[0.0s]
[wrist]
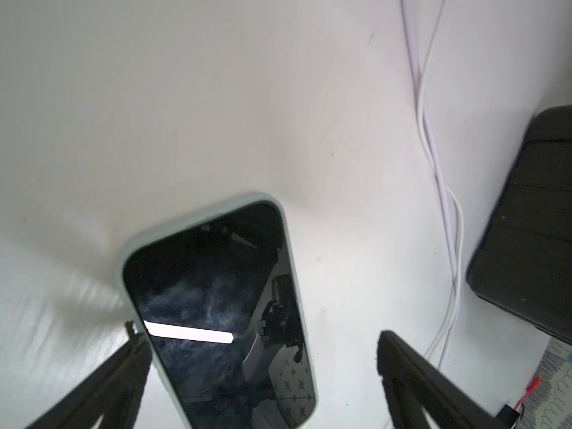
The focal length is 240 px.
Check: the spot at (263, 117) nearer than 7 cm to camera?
no
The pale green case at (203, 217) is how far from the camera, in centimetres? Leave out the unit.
9.8
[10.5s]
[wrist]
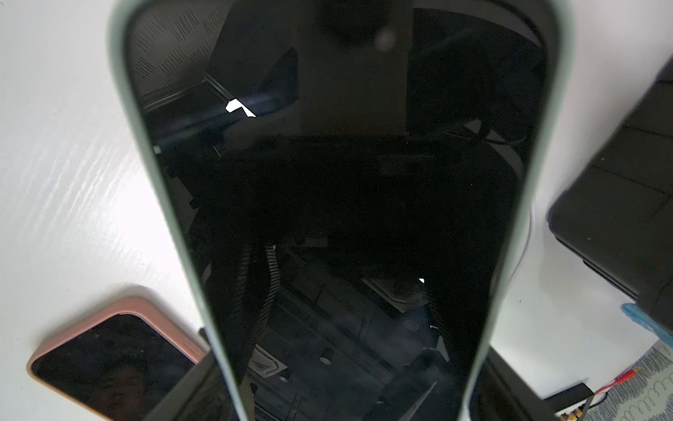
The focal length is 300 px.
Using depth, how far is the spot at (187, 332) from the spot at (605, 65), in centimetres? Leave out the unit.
36.1
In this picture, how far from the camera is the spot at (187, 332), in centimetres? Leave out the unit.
21.9
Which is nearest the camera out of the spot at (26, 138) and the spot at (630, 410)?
spot at (26, 138)
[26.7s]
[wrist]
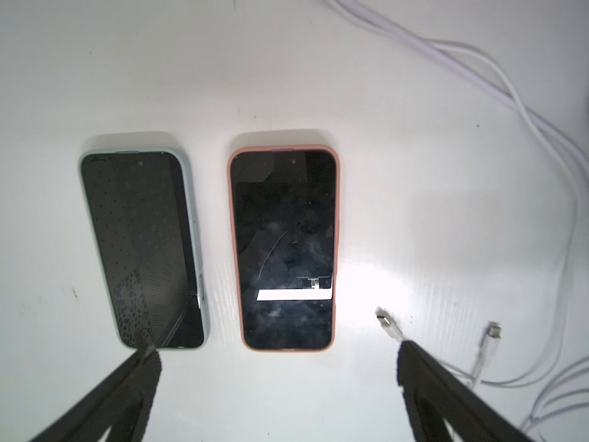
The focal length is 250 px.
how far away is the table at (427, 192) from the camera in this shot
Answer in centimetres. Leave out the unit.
16.0
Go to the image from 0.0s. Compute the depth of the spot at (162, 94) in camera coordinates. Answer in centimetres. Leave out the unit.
8.1
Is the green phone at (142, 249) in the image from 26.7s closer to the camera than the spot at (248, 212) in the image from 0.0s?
no
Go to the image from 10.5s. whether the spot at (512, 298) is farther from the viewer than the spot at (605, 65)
yes
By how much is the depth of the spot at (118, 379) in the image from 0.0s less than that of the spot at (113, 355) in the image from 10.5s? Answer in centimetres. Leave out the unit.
13.7
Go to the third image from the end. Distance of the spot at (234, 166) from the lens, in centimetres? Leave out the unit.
10.0
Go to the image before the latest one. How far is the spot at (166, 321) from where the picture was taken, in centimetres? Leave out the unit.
20.9
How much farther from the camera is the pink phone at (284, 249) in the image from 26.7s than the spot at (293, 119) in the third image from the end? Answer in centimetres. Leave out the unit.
6.2
